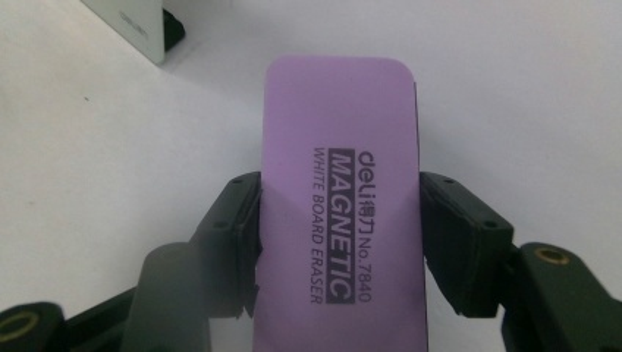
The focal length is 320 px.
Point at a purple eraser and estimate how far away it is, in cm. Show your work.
Location: (342, 295)
Endpoints: (261, 204), (418, 204)
Apparent size = 418 - 261 = 157 px
True size: about 4.1 cm
Depth = focal length * true size / apparent size = 320 * 4.1 / 157 = 8.4 cm
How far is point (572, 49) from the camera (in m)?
0.20
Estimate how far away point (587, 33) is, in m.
0.20
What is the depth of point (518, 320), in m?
0.06
